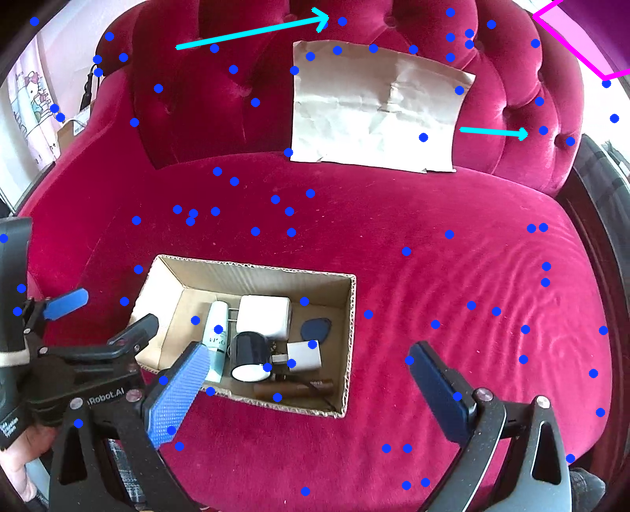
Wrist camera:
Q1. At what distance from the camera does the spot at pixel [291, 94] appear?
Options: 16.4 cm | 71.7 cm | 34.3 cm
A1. 34.3 cm

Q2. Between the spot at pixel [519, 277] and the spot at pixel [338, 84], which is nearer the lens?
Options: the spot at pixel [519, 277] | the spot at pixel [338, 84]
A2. the spot at pixel [519, 277]

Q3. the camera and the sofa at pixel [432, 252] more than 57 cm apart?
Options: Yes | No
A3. No

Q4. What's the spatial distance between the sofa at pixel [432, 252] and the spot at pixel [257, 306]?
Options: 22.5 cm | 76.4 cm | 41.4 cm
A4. 22.5 cm

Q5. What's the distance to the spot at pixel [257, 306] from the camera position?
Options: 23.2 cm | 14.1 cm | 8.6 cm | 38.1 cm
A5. 23.2 cm

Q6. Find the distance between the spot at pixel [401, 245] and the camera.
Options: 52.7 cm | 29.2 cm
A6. 29.2 cm

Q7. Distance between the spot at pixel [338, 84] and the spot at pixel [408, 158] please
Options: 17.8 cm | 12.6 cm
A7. 17.8 cm

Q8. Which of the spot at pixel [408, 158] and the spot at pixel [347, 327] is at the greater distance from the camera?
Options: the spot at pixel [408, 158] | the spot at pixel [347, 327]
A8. the spot at pixel [408, 158]

